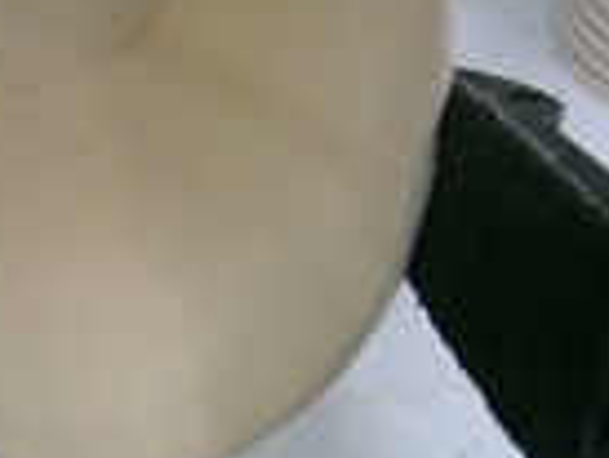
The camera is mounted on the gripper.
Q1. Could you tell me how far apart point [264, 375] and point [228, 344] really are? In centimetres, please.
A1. 0.6 centimeters

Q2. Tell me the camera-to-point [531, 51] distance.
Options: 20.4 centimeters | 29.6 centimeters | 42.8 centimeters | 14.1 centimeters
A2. 29.6 centimeters

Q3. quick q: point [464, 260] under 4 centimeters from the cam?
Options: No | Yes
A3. No

